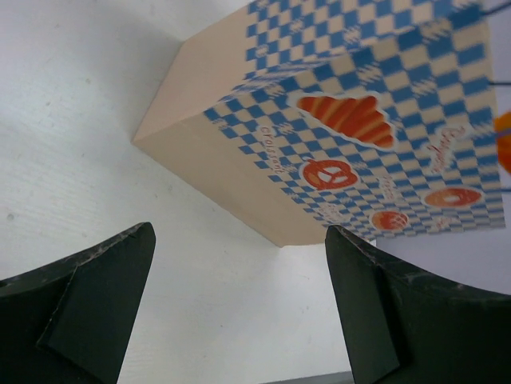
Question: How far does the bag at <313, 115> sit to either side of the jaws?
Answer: Roughly 0.049 meters to the right for the bag at <313, 115>.

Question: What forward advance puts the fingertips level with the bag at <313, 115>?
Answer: Approx. 0.098 meters.

